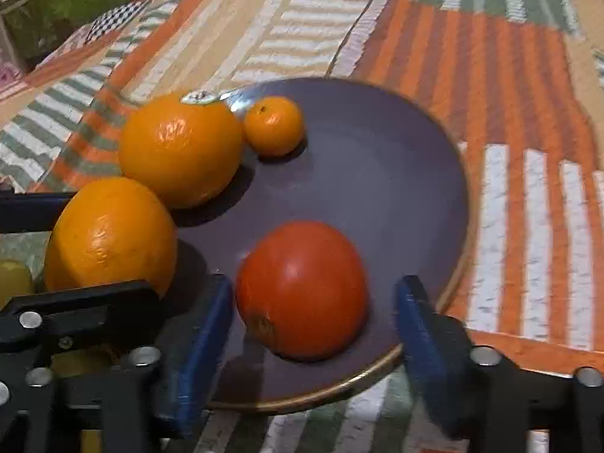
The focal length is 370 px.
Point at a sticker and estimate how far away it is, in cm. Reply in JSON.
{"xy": [200, 97], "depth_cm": 17.3}
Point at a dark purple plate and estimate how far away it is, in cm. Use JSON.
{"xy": [382, 170], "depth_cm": 18.1}
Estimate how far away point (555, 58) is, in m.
0.25
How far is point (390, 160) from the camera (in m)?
0.18
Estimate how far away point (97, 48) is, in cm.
41.0
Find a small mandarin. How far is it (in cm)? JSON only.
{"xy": [274, 125], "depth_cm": 19.5}
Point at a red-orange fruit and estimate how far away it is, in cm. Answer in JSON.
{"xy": [302, 289], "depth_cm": 11.2}
